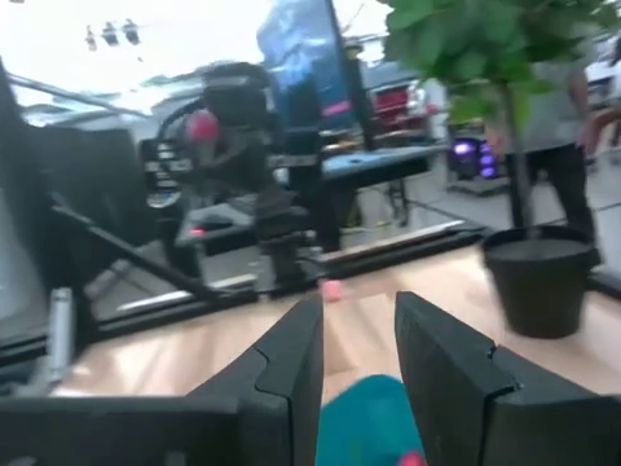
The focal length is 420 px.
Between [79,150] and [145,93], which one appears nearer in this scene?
[79,150]

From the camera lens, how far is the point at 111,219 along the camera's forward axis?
3.740m

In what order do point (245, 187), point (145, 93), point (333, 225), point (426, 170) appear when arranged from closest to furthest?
point (245, 187)
point (333, 225)
point (426, 170)
point (145, 93)

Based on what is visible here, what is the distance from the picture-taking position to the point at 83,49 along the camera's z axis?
3.753 m

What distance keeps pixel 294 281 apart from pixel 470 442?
2.241ft

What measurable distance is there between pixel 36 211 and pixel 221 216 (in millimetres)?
578

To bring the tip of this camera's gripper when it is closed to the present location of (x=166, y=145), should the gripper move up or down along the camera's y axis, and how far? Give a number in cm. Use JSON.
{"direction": "up", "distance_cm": 10.6}

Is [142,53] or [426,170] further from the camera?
[142,53]

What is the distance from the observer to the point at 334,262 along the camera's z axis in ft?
2.658

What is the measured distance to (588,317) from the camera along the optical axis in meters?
0.470

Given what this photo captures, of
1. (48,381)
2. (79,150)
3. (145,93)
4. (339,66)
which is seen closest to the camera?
(48,381)

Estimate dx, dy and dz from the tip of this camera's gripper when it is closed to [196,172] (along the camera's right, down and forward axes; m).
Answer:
(-0.125, -0.078, 0.305)

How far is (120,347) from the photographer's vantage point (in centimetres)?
68.5

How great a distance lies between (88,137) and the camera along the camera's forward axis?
3663 mm

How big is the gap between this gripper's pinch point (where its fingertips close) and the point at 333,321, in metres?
0.508

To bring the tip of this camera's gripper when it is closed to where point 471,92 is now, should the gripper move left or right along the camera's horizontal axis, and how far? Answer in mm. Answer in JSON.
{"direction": "right", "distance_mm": 134}

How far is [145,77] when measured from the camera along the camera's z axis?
3.935 meters

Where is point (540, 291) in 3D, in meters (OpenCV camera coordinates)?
(0.239, 0.061, 0.429)

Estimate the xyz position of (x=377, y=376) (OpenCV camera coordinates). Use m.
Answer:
(0.054, 0.116, 0.339)

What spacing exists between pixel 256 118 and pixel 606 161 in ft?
16.654

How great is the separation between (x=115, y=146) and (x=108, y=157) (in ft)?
0.385

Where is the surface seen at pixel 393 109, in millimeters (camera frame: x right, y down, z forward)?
(984, -1450, 4909)

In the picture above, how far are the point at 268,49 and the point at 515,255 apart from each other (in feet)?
3.746

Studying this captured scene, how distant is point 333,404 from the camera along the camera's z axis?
31.9cm

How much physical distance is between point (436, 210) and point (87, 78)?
3.464 m

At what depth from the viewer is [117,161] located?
12.363ft

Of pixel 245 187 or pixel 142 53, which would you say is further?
pixel 142 53
